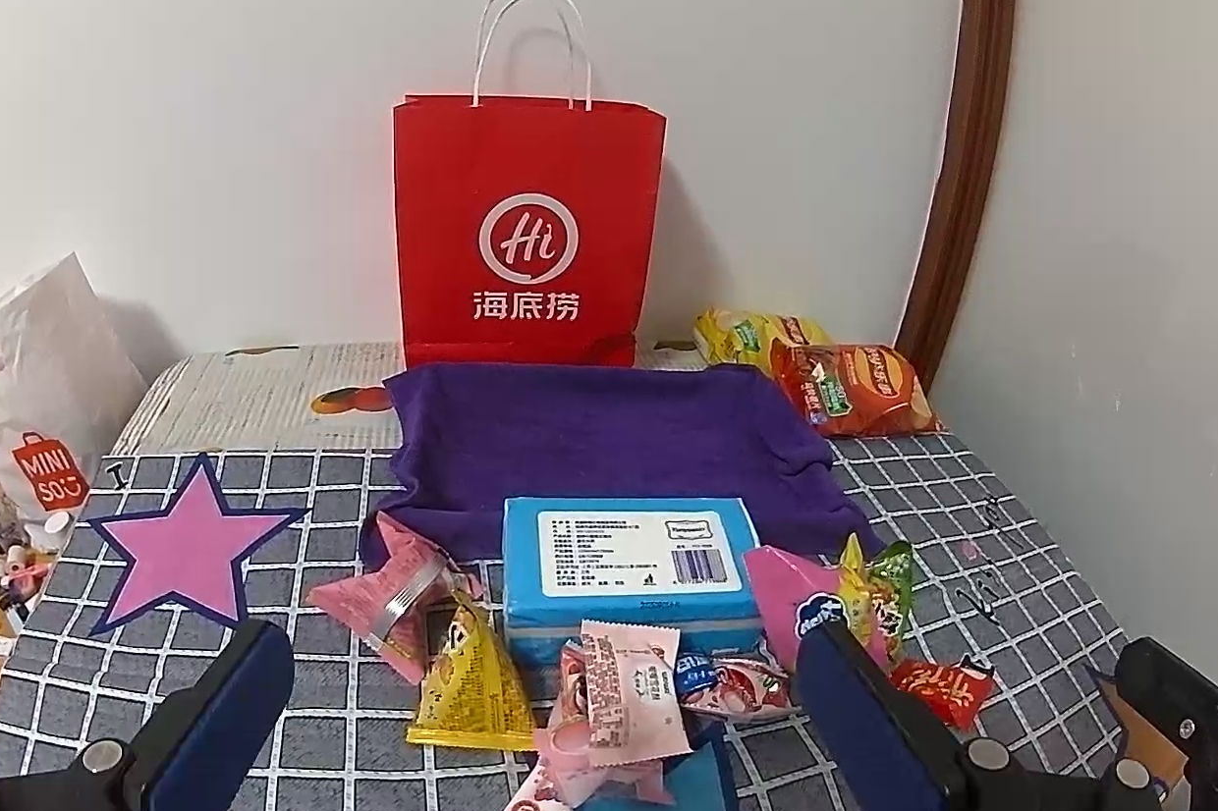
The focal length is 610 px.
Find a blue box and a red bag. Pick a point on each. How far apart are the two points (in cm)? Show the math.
Blue box: at (663, 562), depth ≈ 33.9 cm
Red bag: at (521, 203), depth ≈ 47.4 cm
Difference in the image plane ≈ 28.5 cm
Depth difference = 47.4 - 33.9 = 13.5 cm
Total distance = sqrt(difference in the image plane^2 + depth difference^2) = sqrt(28.5^2 + 13.5^2) = 31.5 cm
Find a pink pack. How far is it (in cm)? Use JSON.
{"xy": [783, 579], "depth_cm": 31.3}
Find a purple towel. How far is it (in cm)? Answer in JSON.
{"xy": [488, 433], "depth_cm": 52.0}
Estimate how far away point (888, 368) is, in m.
0.568
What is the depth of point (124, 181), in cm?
48.6
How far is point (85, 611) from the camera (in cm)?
32.3
